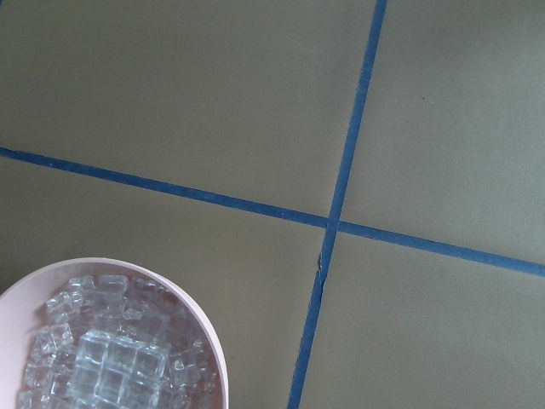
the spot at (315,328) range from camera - 0.36 m
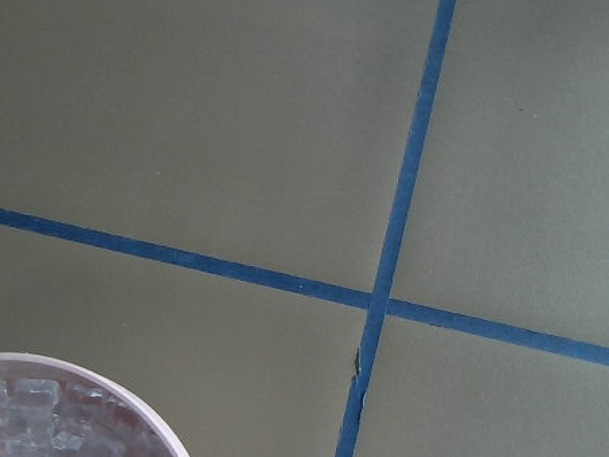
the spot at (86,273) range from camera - 0.39 m
